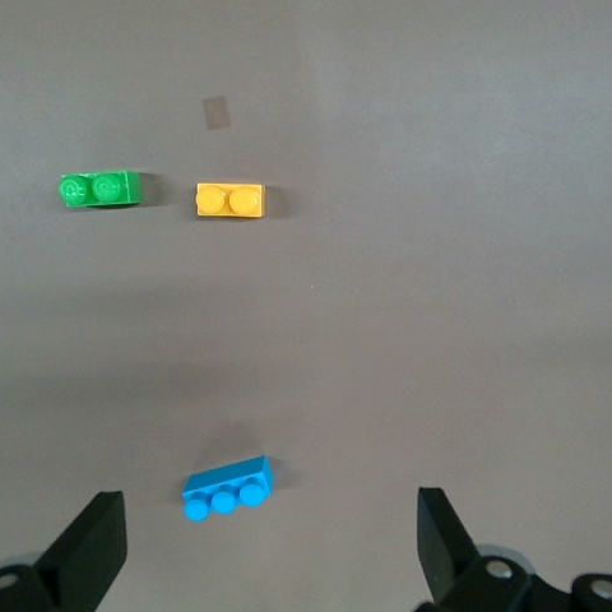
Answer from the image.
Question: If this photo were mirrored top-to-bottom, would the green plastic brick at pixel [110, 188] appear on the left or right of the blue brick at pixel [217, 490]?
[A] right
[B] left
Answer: B

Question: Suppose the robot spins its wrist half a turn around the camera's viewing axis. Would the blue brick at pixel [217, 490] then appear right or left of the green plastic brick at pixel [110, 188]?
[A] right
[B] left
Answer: B

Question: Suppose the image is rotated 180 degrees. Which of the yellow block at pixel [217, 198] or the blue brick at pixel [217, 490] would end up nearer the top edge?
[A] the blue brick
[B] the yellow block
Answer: A

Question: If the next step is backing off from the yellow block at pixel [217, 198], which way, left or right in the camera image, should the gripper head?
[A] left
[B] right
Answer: B

